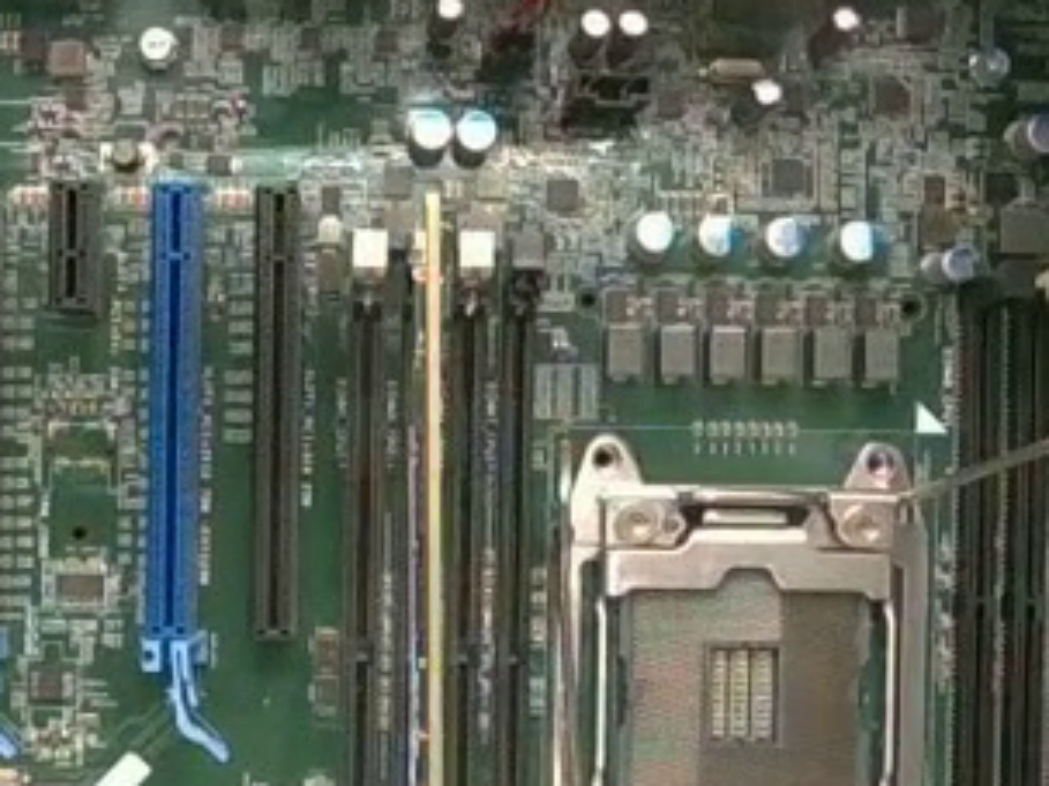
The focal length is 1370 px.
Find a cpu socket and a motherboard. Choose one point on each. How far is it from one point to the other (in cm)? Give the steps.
Cpu socket: pixel (739, 683), depth ≈ 27.7 cm
Motherboard: pixel (399, 420), depth ≈ 27.8 cm
Gap across the image ≈ 8.7 cm
Depth gap = 27.8 - 27.7 = 0.1 cm
Straight-line distance = √(gap across the image² + depth gap²) = √(8.7² + 0.1²) = 8.7 cm
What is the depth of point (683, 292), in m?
0.28
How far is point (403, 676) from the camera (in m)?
0.28
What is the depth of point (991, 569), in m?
0.28
